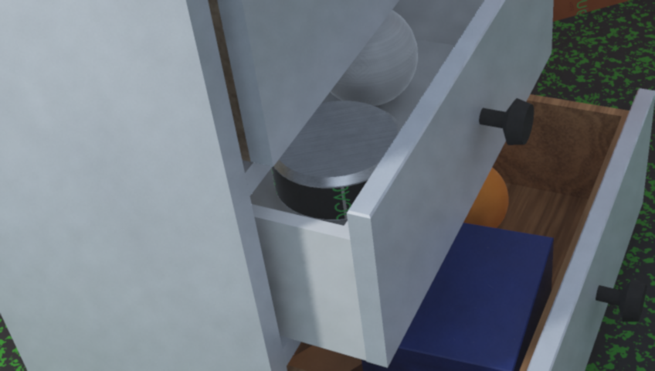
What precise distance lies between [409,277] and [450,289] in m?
0.09

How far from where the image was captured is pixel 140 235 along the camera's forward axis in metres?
0.51

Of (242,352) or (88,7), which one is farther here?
(242,352)

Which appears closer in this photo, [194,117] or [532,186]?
[194,117]

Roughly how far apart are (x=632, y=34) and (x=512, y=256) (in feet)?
1.47

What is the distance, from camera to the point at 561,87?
0.93 m

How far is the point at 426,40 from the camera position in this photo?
2.487ft

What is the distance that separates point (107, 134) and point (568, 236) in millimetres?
411

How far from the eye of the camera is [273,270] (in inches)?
20.42

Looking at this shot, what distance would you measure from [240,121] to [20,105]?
0.365 feet

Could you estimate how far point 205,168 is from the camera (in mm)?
453

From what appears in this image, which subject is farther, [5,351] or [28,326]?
[5,351]

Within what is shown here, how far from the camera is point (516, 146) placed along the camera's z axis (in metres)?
0.79

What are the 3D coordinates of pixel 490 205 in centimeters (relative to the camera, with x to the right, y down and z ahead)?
(11.9, 1.4, 73.4)

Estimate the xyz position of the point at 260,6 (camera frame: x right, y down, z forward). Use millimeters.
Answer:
(-28, -75, 424)

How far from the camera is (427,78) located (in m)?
0.72

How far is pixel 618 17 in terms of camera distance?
39.85 inches
